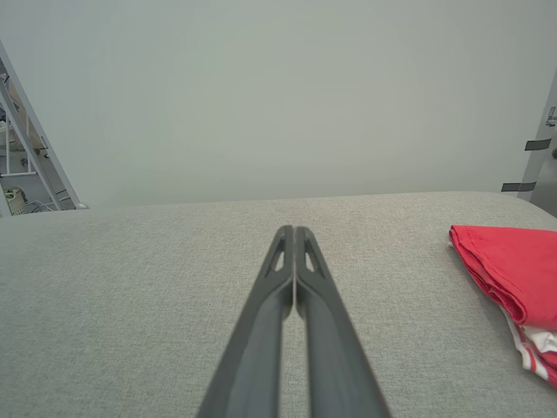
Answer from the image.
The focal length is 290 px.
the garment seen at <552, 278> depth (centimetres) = 24
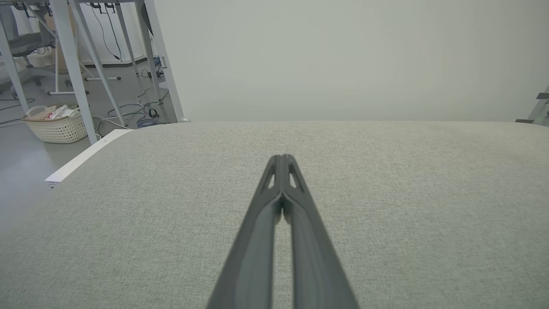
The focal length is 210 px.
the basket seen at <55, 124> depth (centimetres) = 108
